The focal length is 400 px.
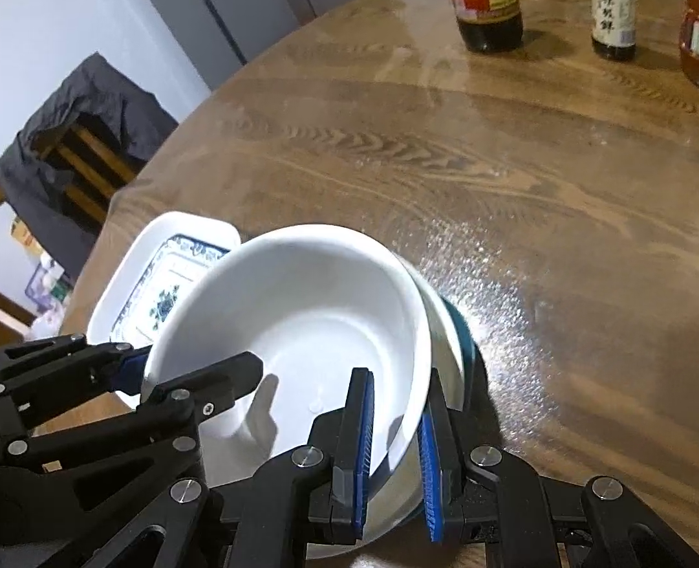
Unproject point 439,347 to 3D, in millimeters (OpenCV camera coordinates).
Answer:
(28, 20, 121)

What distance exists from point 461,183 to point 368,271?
0.148 meters

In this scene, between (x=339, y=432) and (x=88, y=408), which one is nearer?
(x=339, y=432)

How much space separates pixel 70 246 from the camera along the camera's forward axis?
0.786 meters

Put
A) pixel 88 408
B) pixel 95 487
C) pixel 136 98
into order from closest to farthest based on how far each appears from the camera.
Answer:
pixel 95 487
pixel 88 408
pixel 136 98

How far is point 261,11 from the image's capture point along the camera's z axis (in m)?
1.063

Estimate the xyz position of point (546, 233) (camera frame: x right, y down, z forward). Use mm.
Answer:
(115, -30, 212)

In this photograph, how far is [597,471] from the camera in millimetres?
143

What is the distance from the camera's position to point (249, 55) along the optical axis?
1.312m

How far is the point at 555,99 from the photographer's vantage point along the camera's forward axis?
262 mm

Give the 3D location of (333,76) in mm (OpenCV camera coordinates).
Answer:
(-22, -223, 390)

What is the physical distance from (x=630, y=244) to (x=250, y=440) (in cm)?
22.5

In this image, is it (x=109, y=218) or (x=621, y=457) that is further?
(x=109, y=218)

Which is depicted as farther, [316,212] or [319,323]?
[316,212]

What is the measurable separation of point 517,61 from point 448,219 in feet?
0.644

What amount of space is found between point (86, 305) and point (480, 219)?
1.275 feet

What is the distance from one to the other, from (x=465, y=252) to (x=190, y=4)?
1587mm

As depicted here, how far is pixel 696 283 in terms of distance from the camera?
160mm

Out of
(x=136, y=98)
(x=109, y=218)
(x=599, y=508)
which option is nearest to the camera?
(x=599, y=508)

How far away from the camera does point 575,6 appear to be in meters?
0.326

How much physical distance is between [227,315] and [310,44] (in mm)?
448

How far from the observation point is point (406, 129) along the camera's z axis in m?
0.301

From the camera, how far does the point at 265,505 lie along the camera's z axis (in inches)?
2.62
